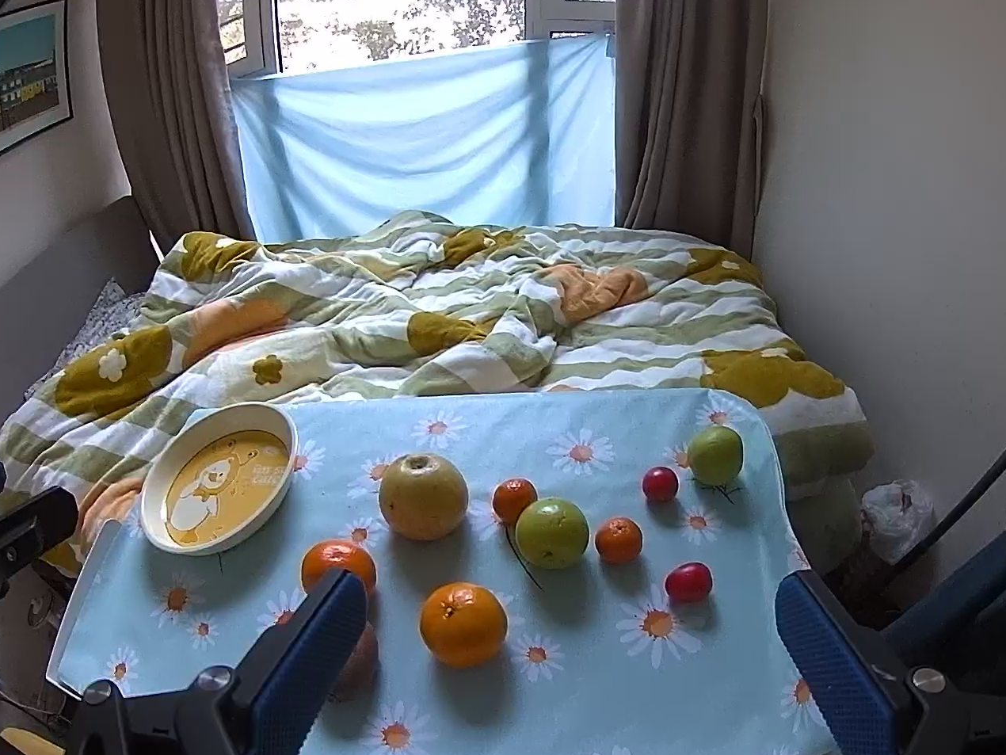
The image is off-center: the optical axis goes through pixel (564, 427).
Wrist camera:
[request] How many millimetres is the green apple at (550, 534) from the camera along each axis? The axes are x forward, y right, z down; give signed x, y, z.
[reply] 342, -11, 68
